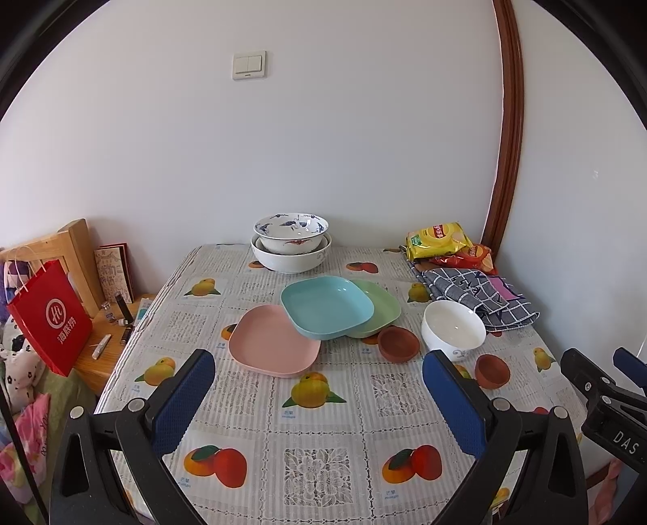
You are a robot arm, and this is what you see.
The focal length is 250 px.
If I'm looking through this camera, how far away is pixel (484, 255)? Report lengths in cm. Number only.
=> 57.9
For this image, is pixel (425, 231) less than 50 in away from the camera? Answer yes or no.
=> yes
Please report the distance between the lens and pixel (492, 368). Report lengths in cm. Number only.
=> 33.1
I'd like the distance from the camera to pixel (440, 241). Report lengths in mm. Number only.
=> 603
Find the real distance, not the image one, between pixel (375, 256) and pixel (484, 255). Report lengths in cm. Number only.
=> 32.1
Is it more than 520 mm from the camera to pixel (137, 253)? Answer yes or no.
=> yes
